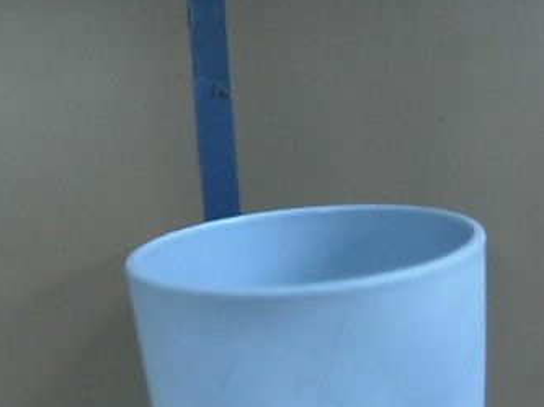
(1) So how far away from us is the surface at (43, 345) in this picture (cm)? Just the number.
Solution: 21.3
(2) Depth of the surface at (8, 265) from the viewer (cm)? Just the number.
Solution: 21.1
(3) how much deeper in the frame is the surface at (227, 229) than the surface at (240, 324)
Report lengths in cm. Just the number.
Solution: 5.1
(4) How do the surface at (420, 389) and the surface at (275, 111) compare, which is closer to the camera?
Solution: surface at (420, 389)
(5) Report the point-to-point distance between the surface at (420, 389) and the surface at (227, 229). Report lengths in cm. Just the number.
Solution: 7.0
